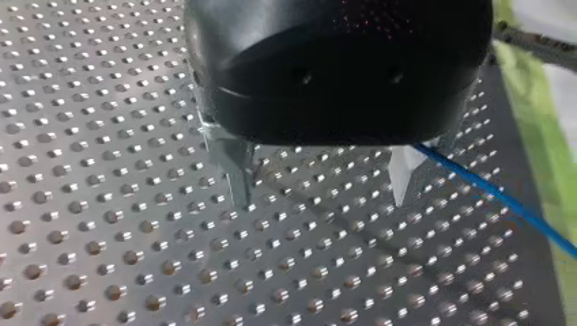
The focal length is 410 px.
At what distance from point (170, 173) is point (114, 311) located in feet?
0.293

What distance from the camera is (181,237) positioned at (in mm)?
233

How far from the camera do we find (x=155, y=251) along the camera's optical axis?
22.4 cm

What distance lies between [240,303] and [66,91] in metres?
0.187

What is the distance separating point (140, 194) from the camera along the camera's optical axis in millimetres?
244

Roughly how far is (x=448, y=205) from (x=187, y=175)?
7.20 inches

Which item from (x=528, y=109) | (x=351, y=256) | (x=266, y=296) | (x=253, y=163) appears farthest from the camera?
(x=528, y=109)

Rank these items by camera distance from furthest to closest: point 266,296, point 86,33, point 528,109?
point 528,109
point 86,33
point 266,296

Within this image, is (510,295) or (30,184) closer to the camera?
(30,184)

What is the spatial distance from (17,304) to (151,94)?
162 millimetres

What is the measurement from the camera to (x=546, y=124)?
392 millimetres

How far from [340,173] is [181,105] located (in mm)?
125

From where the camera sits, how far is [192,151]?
0.274 meters

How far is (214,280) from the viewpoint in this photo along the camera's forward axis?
0.221 meters

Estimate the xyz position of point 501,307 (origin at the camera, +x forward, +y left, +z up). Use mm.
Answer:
(254, -127, -81)

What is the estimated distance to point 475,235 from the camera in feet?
0.936

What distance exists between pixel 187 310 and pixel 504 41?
18.00 inches

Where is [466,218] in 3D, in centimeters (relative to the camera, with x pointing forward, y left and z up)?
(29.3, -12.2, -3.0)

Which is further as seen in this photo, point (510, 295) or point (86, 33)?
point (86, 33)

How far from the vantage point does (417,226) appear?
27.8 cm

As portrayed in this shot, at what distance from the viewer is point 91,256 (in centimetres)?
21.5

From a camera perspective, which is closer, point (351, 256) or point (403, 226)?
point (351, 256)

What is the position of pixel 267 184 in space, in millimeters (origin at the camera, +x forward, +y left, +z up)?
(271, 17, -5)
